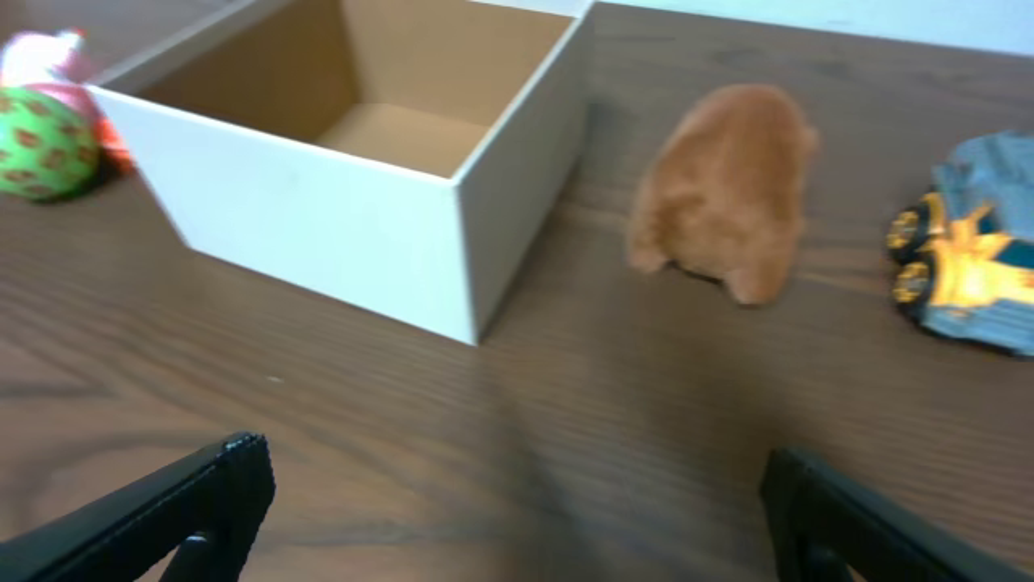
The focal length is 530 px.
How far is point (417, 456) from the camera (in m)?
0.228
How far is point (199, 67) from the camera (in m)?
0.283
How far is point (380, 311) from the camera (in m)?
0.275
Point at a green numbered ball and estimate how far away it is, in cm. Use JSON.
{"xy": [49, 139], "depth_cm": 31.0}
